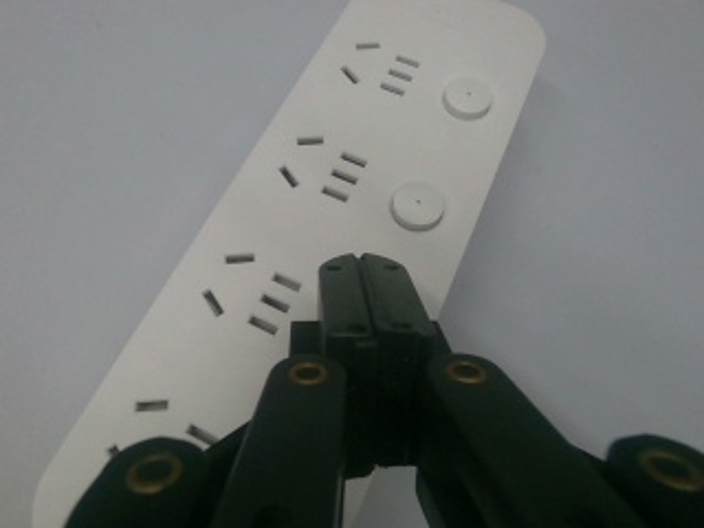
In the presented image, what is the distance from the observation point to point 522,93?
0.500 feet

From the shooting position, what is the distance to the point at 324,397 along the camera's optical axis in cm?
6.5

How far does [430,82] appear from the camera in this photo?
0.496 ft

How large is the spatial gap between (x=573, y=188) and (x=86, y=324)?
172mm

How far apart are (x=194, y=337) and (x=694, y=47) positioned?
0.755 ft

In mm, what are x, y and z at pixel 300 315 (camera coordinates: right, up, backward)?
(-13, -13, -118)

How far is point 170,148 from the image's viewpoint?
17.1 cm

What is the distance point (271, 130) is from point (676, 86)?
0.166 m

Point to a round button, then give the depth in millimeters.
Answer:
(416,205), 132 millimeters

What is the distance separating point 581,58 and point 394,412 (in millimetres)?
187

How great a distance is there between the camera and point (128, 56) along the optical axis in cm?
18.7

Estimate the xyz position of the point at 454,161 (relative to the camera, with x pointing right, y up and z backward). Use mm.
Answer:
(29, 29, -140)

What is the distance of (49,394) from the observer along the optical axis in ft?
0.441

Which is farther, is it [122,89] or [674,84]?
[674,84]

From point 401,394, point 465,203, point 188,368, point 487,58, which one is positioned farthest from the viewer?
point 487,58

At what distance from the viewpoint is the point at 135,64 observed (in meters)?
0.186

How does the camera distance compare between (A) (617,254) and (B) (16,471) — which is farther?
(A) (617,254)

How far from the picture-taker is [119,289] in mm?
149
